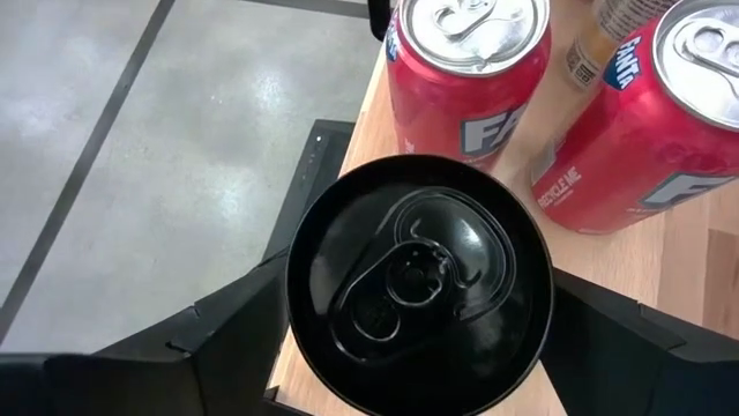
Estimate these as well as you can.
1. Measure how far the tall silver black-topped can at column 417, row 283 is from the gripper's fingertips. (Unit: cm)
1.8
